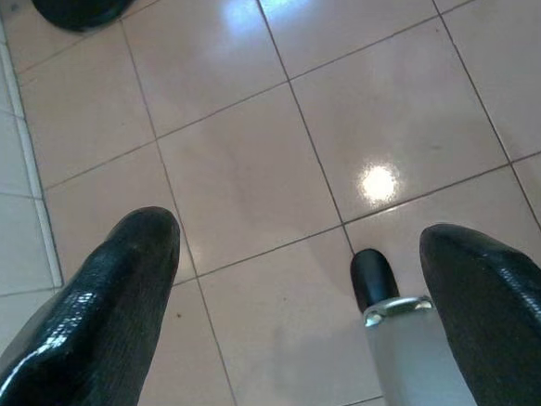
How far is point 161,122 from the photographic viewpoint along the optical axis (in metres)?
0.809

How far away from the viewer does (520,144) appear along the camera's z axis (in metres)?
0.610

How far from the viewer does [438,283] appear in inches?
3.59

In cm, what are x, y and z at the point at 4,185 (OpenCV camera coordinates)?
(-52.3, -3.5, 74.7)

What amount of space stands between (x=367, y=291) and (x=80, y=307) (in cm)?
60.7

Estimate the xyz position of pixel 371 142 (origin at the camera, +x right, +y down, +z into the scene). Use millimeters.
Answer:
(183, -109, 678)

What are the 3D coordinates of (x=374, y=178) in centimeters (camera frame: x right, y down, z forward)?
(18.5, -4.3, 66.9)

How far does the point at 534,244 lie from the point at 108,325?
0.689 meters

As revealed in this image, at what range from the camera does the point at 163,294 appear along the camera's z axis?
9.0 cm

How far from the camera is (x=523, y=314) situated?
0.061m

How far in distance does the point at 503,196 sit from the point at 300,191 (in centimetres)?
33.9

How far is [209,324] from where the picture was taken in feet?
2.388

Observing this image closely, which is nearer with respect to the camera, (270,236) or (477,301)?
(477,301)

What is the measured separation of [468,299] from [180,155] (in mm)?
752

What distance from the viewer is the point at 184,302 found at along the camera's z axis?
74.5 centimetres

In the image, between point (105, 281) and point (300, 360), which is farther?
point (300, 360)

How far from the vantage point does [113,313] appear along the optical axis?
0.062 m

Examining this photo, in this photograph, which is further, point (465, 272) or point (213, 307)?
point (213, 307)

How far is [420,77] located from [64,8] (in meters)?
0.806

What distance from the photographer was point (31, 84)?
2.981 feet

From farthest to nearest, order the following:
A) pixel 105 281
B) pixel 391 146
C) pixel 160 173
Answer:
pixel 160 173 → pixel 391 146 → pixel 105 281

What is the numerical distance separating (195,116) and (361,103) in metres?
0.337

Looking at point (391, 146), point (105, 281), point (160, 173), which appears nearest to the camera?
point (105, 281)
